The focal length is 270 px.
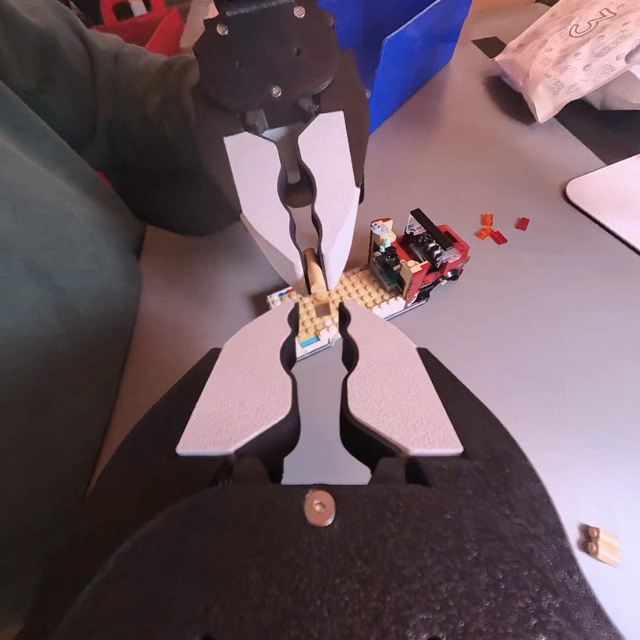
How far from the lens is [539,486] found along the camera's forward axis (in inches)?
2.26

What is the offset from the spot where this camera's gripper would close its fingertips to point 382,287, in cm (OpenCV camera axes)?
(5.6, -2.1, 9.7)

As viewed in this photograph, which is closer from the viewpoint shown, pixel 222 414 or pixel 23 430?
pixel 222 414

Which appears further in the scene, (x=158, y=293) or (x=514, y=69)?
(x=514, y=69)

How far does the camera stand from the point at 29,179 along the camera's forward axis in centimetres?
20.5

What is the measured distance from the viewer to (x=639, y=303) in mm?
231

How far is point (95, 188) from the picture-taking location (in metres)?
0.27

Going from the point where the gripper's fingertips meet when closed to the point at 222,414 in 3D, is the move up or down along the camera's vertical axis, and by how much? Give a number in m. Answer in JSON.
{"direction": "down", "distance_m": 0.033}

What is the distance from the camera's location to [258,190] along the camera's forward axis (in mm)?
141

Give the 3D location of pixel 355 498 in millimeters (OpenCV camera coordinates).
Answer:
(7, 34, 51)

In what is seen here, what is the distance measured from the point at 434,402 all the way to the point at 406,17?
0.69m

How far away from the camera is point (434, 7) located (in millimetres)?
333

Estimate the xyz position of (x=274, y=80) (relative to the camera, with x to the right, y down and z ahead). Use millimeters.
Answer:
(-23, -122, 137)

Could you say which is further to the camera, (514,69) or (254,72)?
(514,69)

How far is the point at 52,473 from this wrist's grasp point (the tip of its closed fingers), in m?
0.22

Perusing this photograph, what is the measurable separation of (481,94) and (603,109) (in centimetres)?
15.8

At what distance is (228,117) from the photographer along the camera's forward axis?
141mm

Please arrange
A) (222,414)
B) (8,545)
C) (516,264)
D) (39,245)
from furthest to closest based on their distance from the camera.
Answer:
(516,264) → (39,245) → (8,545) → (222,414)

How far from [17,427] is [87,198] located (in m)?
0.21

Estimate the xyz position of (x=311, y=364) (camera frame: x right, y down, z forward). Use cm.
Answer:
(-0.8, 3.9, 23.2)

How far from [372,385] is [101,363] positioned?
25.2cm

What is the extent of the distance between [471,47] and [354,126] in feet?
1.94

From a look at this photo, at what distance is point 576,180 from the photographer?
30.2cm

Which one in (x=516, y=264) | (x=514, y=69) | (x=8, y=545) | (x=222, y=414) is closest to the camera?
(x=222, y=414)

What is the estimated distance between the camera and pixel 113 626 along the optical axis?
3.7 cm

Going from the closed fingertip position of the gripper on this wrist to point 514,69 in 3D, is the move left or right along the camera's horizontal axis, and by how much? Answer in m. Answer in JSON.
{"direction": "right", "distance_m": 0.272}
